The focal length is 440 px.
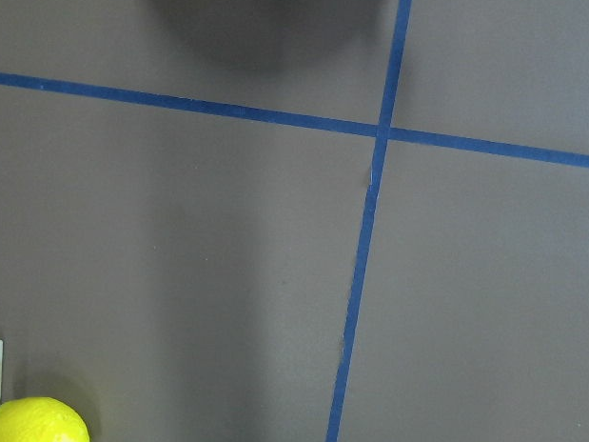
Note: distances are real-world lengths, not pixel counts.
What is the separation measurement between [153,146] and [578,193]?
13.96 inches

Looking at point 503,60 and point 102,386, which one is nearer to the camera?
point 503,60

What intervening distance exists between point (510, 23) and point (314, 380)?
0.338 meters

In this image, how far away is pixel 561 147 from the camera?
0.359 metres

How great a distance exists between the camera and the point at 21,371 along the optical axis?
15.65 inches

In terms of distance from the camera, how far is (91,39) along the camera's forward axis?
1.184ft

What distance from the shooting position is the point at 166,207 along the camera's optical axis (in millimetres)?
375

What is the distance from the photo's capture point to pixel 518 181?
1.192ft

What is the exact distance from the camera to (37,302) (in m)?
0.389

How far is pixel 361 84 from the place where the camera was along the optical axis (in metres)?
0.358

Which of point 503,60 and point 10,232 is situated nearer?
point 503,60

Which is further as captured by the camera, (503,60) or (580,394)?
(580,394)

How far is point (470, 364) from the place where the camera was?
1.257 feet

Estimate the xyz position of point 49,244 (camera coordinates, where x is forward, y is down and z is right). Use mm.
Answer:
(382, 20, -213)

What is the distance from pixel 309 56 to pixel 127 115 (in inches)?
6.24

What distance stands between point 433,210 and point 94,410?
0.350 m

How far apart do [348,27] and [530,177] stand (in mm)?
193

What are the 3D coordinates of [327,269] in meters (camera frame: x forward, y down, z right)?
(0.377, 0.041, 0.029)

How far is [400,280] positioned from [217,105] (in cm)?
21.3

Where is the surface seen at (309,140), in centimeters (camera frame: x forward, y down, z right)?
(36.5, -6.7, 1.3)

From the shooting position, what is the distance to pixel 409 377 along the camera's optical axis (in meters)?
0.386
